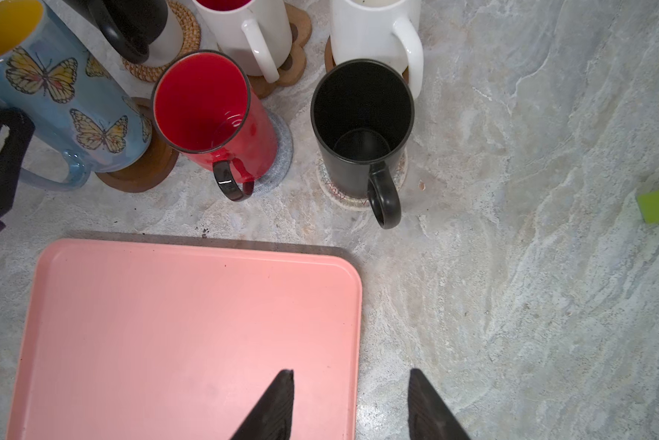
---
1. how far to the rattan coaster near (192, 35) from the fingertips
around 425 millimeters
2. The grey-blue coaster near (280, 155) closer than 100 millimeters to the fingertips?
nope
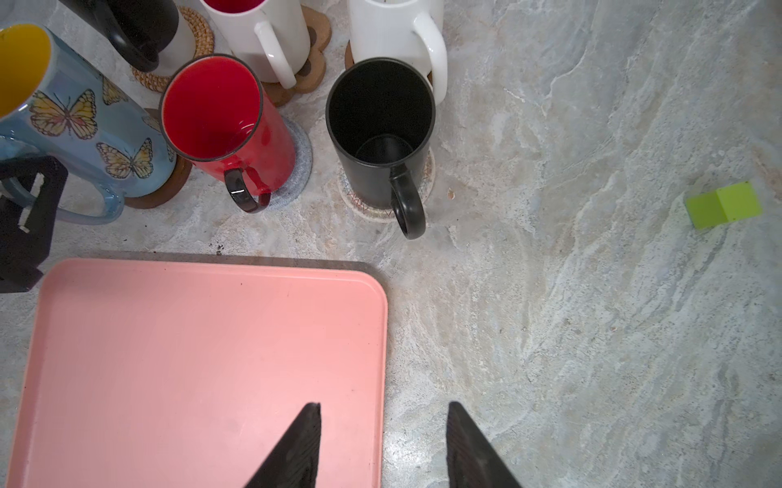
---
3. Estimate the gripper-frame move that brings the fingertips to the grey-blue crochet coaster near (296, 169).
left by 86 millimeters, up by 37 millimeters, forward by 254 millimeters
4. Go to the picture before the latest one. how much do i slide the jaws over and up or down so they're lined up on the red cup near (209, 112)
left by 145 millimeters, up by 81 millimeters
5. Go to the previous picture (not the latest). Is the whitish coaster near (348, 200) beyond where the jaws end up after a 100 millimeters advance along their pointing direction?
yep
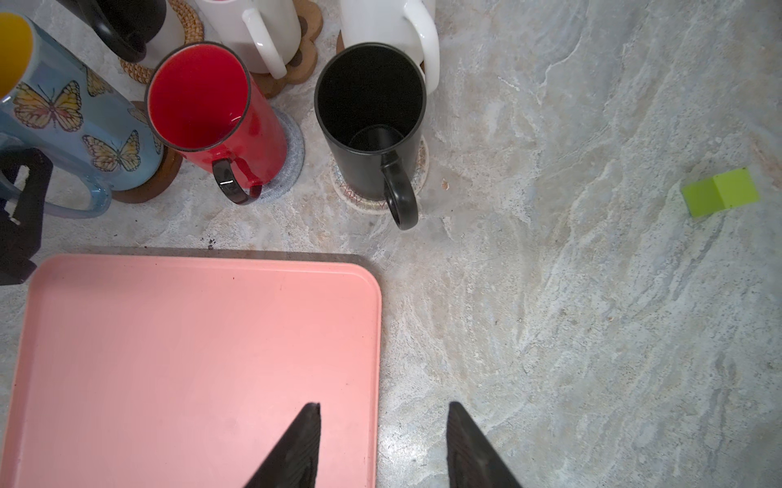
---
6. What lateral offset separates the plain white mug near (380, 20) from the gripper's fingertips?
right by 6 millimeters
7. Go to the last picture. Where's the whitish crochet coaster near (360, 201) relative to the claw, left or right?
left
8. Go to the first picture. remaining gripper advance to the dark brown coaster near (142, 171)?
around 248 millimeters
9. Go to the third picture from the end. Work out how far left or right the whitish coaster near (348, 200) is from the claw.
right by 7 millimeters
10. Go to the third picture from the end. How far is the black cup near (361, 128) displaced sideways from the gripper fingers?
right by 22 millimeters
